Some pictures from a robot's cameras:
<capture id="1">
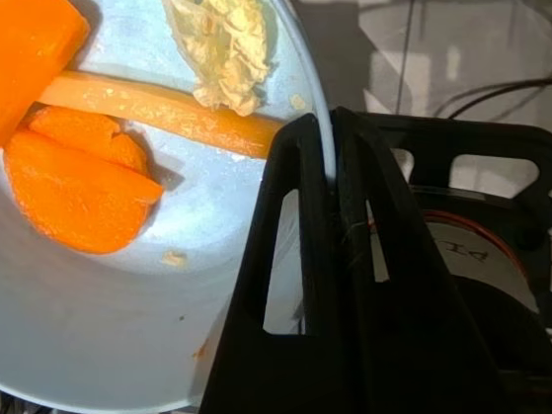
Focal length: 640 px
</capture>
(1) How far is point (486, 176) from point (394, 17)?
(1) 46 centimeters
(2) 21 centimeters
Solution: 2
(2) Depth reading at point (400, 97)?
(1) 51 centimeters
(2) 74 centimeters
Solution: 2
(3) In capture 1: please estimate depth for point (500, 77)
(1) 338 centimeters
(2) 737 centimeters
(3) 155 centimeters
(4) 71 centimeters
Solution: 4
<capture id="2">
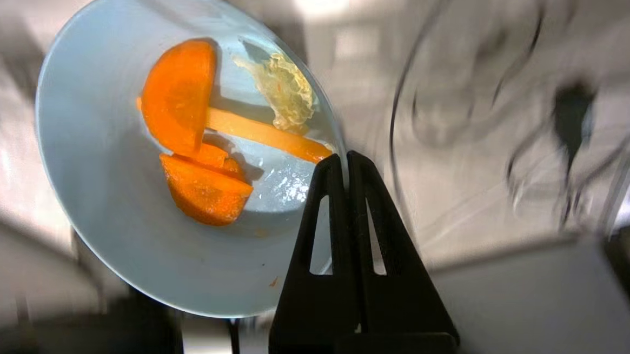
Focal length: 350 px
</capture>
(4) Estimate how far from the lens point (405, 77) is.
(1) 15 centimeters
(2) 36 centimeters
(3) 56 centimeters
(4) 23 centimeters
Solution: 3
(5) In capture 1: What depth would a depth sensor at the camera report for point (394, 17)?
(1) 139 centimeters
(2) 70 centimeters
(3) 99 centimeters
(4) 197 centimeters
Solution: 2
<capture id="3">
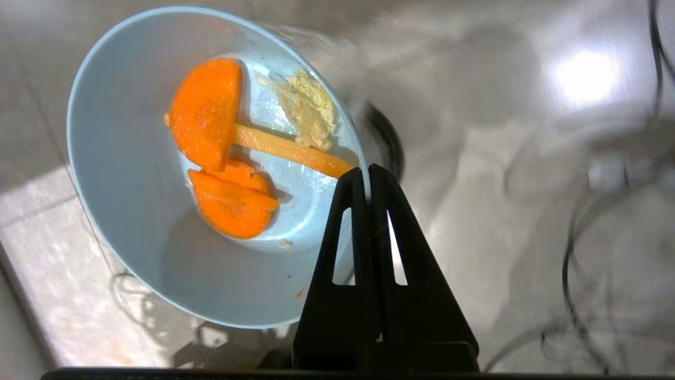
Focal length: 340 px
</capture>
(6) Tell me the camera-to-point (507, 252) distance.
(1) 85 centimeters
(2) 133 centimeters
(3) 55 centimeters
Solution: 3
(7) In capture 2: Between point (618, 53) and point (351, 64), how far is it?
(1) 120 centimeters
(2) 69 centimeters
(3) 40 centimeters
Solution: 3
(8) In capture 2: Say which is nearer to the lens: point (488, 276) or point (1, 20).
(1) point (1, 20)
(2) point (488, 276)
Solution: 1
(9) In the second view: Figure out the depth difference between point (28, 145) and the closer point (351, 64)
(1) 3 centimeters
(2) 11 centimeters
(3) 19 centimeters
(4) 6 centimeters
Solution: 3
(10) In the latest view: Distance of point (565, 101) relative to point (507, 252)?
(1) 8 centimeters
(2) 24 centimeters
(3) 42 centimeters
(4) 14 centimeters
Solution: 2
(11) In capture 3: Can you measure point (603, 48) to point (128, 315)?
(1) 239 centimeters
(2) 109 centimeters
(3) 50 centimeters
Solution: 2
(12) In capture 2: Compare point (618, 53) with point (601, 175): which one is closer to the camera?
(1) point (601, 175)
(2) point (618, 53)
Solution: 2
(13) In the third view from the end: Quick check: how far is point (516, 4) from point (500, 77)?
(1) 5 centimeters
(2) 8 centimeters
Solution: 2
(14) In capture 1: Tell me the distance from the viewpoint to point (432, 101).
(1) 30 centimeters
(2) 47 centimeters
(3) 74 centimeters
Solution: 3
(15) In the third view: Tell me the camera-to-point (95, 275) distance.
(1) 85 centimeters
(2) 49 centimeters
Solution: 1
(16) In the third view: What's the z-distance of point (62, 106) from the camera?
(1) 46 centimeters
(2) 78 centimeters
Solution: 2
